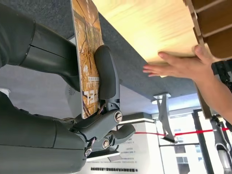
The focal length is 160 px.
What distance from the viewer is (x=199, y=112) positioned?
5.901 m

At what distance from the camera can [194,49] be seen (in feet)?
1.346

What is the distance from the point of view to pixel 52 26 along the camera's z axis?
4.206ft

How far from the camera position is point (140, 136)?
5777 millimetres

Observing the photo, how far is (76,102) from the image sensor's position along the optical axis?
123.9cm

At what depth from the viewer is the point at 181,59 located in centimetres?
43.6

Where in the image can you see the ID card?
(88, 54)
